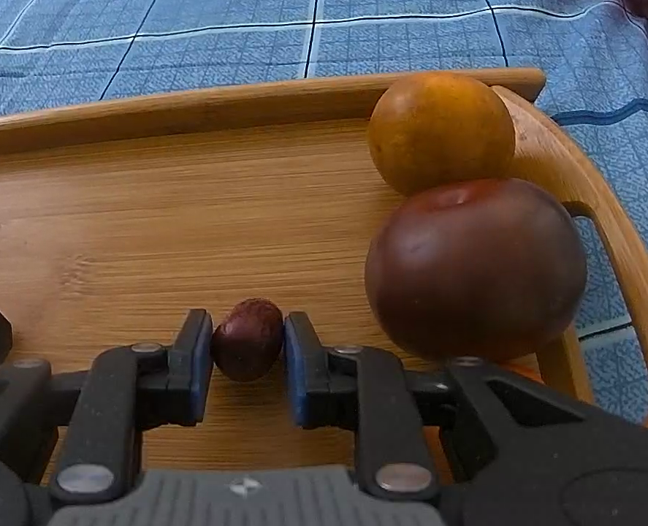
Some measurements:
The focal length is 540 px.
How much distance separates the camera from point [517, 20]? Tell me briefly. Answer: The depth of point [517, 20] is 289 mm.
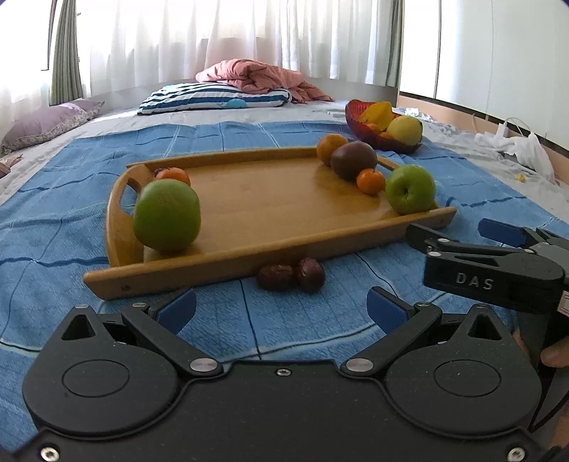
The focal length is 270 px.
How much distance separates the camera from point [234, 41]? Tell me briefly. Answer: The depth of point [234, 41] is 1378 mm.
